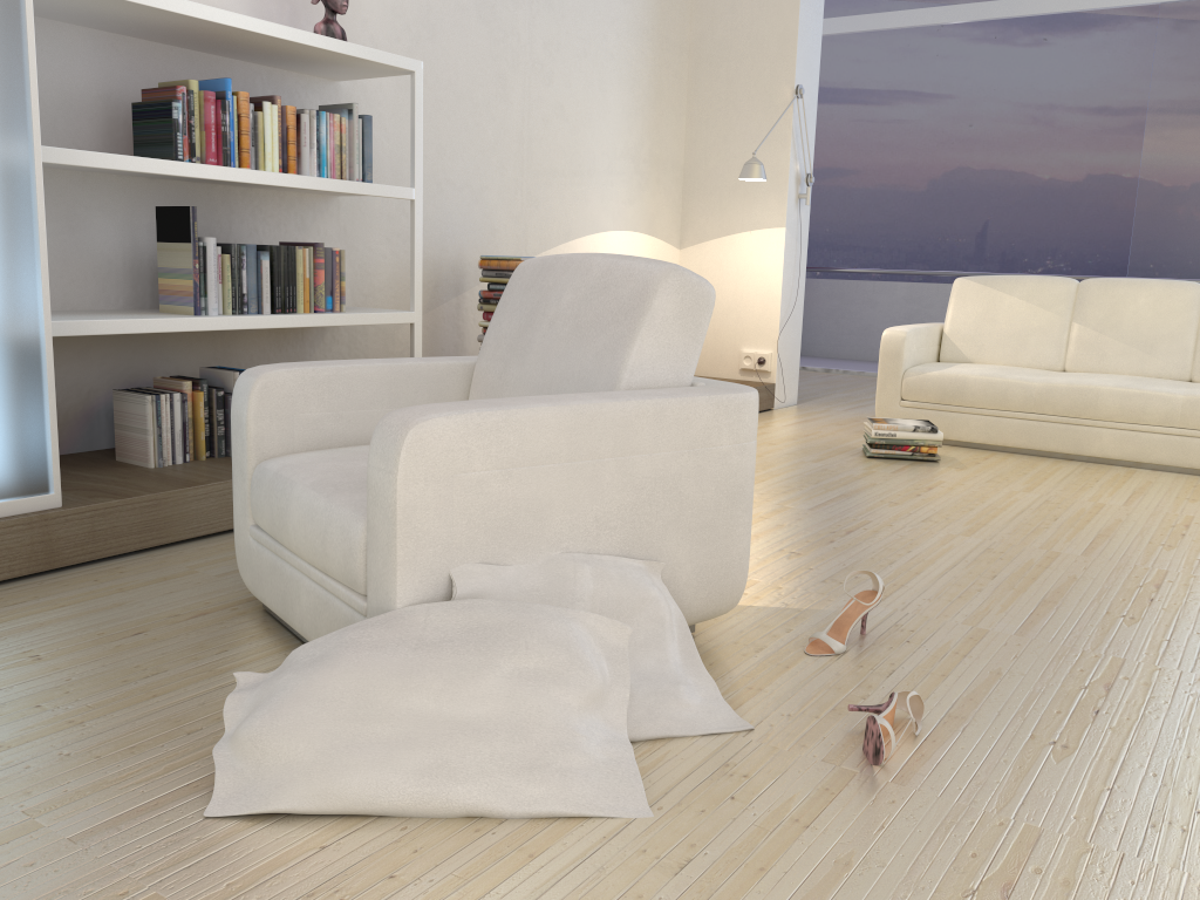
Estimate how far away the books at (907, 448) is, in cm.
485.6
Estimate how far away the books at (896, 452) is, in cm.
486.8
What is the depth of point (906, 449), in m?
4.857
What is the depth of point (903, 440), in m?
4.844
